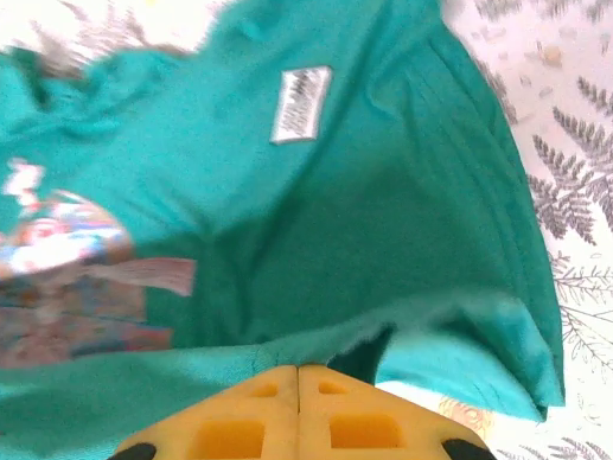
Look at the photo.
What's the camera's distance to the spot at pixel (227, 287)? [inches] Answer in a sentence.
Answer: The distance between the camera and the spot at pixel (227, 287) comes out to 10.6 inches.
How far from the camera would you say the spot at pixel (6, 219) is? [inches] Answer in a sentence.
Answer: Relative to the camera, the spot at pixel (6, 219) sits at a depth of 12.7 inches.
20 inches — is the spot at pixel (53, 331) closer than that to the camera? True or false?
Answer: true
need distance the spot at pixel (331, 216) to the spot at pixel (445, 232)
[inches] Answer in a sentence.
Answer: A string stretched from the spot at pixel (331, 216) to the spot at pixel (445, 232) would measure 2.4 inches.
